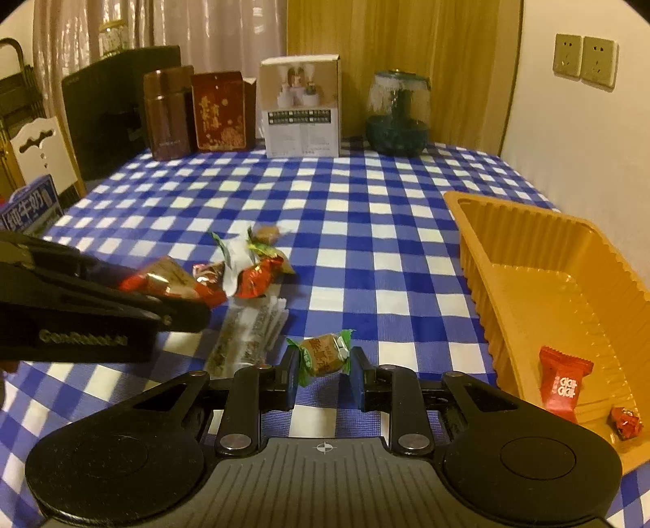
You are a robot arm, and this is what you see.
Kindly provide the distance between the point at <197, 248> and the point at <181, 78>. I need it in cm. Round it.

40

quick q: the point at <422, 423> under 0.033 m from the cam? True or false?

False

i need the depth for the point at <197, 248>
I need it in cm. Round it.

31

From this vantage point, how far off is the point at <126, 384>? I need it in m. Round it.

0.18

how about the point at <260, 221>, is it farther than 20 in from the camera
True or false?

False

